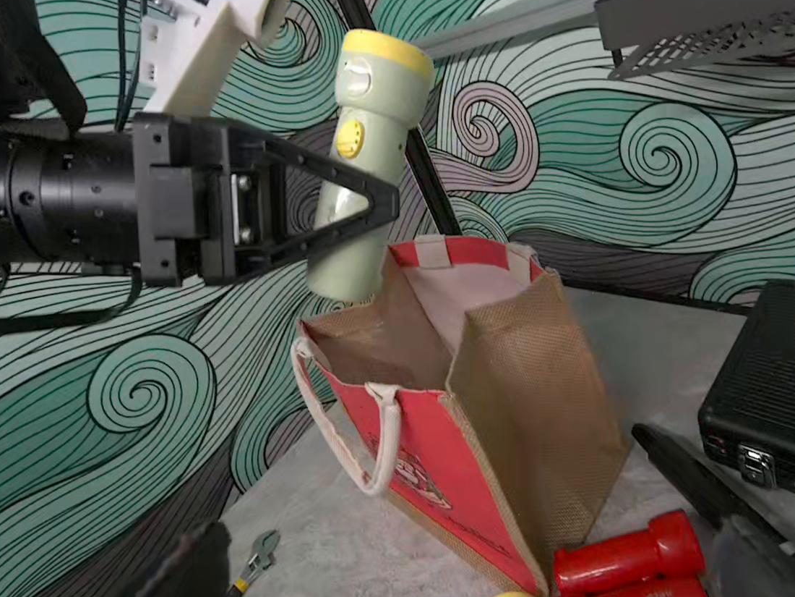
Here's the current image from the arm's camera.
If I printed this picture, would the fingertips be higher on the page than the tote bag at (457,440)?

No.

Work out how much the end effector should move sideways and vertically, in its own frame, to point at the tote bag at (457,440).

The alignment correction needed for the tote bag at (457,440) in the gripper's own frame is 0.3 cm to the left and 17.1 cm down.

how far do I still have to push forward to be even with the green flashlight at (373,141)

Looking down the gripper's axis, the fingertips are behind the green flashlight at (373,141) by 18.0 cm.

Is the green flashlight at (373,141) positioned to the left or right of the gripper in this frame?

Aligning the TCP with the green flashlight at (373,141) requires a shift to the left.

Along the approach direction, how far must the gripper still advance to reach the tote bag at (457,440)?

Ignoring sideways offset, the tote bag at (457,440) is ahead of the fingertips along the tool axis by 19.9 cm.

